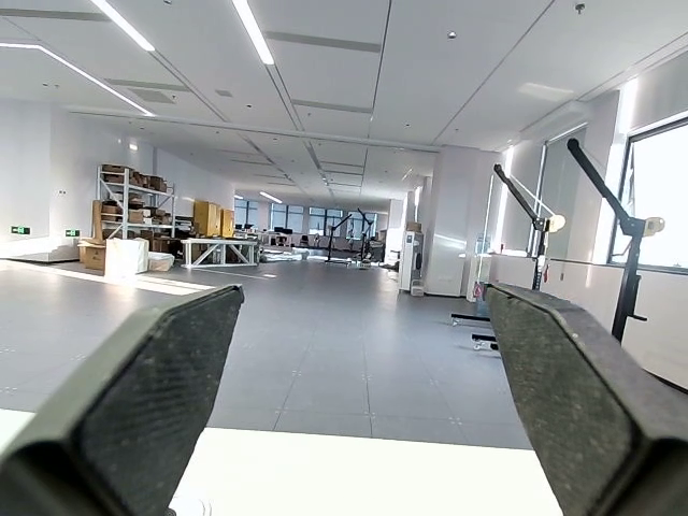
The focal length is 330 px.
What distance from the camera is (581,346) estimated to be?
6.1 cm

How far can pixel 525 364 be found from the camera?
0.08m

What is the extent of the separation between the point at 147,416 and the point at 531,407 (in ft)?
0.27

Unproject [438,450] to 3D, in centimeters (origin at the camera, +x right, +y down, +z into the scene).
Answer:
(9.4, 20.8, 38.6)

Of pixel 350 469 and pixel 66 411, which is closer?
pixel 66 411

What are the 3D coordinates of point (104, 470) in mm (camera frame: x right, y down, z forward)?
(-42, 32, 54)

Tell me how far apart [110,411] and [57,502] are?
0.049 ft

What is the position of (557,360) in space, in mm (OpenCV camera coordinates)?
(40, 18, 66)

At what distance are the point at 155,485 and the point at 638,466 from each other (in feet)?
0.29

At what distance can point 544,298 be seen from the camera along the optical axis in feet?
0.25

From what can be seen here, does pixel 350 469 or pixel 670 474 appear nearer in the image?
pixel 670 474

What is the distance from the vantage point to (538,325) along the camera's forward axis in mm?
72

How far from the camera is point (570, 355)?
0.206 ft

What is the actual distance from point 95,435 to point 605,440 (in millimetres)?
84

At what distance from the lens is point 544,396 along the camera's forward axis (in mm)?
71

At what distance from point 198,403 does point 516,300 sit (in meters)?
0.08

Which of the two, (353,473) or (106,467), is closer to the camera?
(106,467)

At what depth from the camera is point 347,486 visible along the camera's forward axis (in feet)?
1.05

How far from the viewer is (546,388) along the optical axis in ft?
0.23

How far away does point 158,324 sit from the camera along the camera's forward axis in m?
0.06
